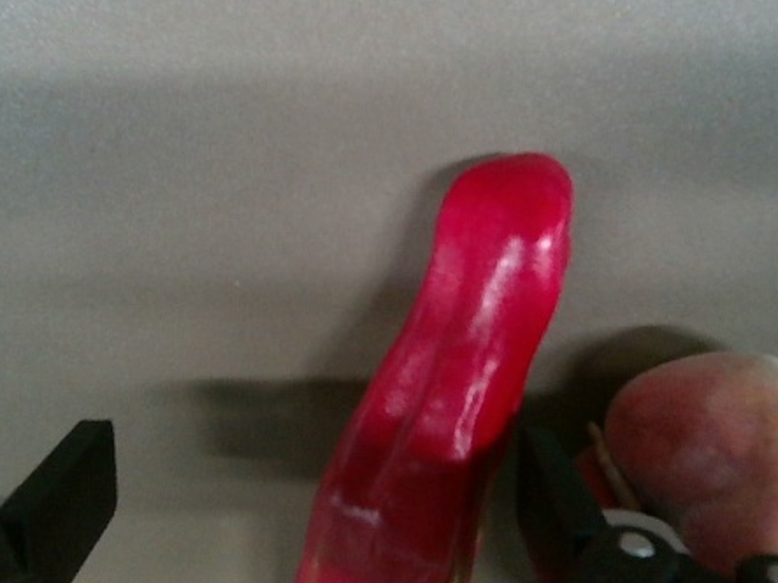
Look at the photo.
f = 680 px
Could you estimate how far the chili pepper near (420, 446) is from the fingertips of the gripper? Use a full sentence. The gap between the jaw tips and the chili pepper is about 41 mm.
